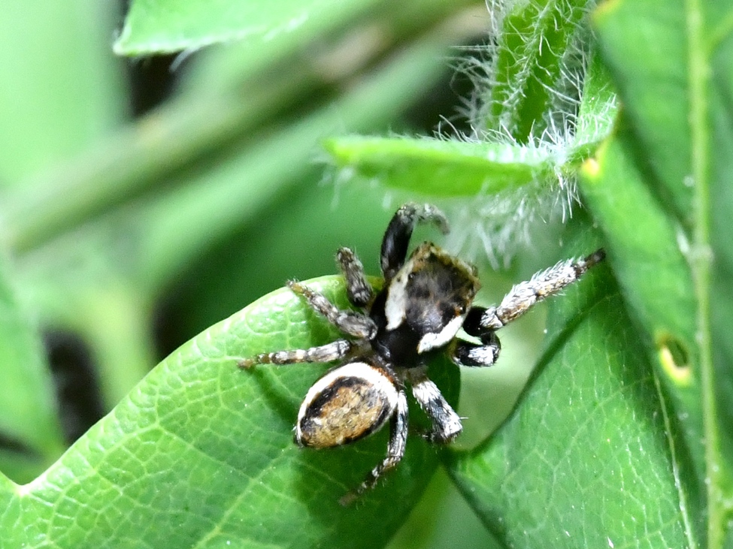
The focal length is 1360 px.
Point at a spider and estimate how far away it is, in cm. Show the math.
Position in the image: (402, 339)
Edges: (295, 434), (601, 252)
Size in the image = √((601 − 295)² + (434 − 252)²) = 356 px
Real size ≈ 1.1 cm
Distance from the camera = focal length × real size ÷ size in the image = 1360 × 1.1 ÷ 356 = 4.2 cm
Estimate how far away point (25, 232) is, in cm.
5.1
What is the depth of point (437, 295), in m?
0.041
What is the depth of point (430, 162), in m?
0.029
